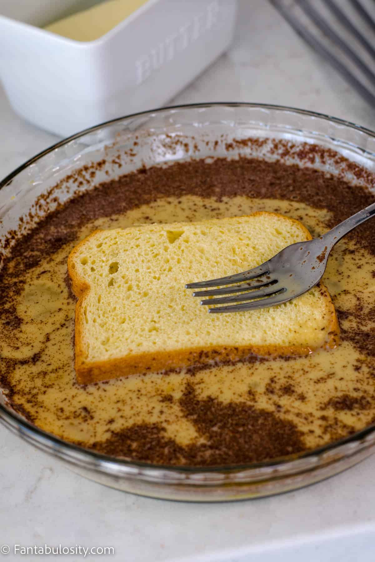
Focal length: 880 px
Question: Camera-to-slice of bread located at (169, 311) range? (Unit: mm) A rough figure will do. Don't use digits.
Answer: four hundred four millimetres

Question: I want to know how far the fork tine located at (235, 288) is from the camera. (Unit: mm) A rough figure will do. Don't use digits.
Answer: four hundred one millimetres

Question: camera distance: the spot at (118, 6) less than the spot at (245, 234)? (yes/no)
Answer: no

